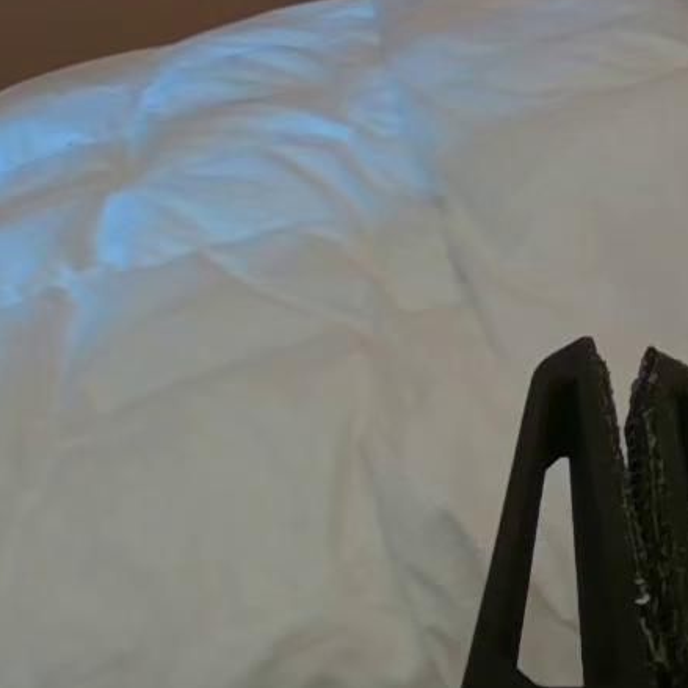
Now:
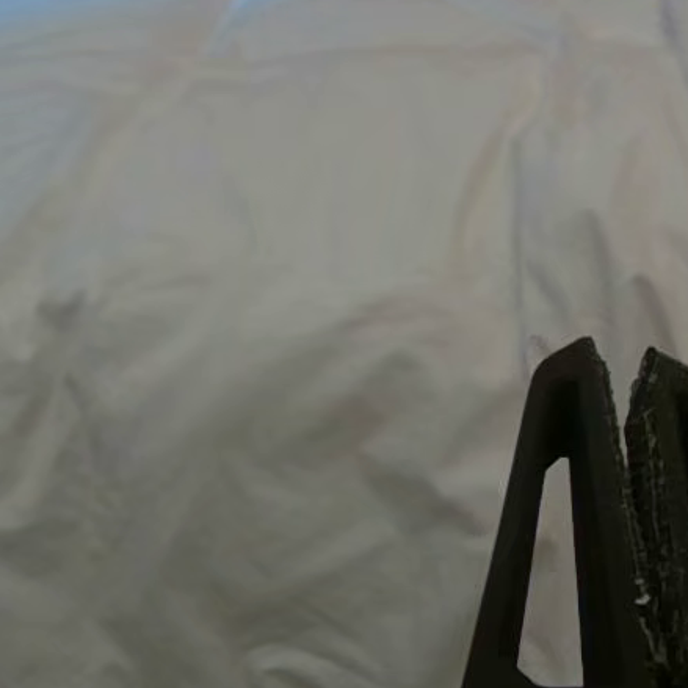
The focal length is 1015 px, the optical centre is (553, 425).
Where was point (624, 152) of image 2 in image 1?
[458, 442]
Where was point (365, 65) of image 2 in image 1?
[210, 395]
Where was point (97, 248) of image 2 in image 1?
[21, 657]
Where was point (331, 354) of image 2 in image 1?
out of view
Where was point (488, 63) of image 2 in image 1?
[318, 368]
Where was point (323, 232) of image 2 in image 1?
[220, 584]
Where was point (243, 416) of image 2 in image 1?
out of view
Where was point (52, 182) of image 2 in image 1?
out of view
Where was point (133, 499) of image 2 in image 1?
out of view
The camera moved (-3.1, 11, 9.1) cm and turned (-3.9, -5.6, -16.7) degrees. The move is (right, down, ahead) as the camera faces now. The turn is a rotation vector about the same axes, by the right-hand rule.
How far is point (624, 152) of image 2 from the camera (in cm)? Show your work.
Match in image 1: (458, 442)
Lens distortion: small
With the camera's turn undone = (458, 442) rotated by (3.9, 5.6, 16.7) degrees = (565, 360)
Parallax in y = 360 - 152 = 208 px
Pixels from centre = 360 - 425 = -65 px
Depth = (focal length · move down - pixels from centre · move ahead) / parallax = (1015 · 11 - (-65) · 9.1) / 208 = (11165 - (-591.5)) / 208 = 11756.5 / 208 = 56.5 cm
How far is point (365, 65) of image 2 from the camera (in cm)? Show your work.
Match in image 1: (210, 395)
Lens distortion: small
With the camera's turn undone = (210, 395) rotated by (3.9, 5.6, 16.7) degrees = (346, 247)
Parallax in y = 247 - 65 = 182 px
Pixels from centre = 247 - 425 = -178 px
Depth = (focal length · move down - pixels from centre · move ahead) / parallax = (1015 · 11 - (-178) · 9.1) / 182 = (11165 - (-1619.8)) / 182 = 12784.8 / 182 = 70.2 cm
